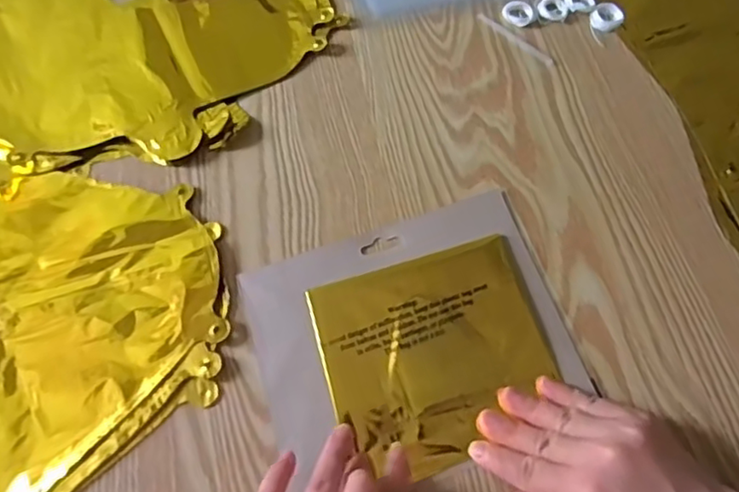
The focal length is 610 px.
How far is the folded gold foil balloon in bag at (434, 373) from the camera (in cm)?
39.5
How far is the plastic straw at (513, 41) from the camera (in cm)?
52.9
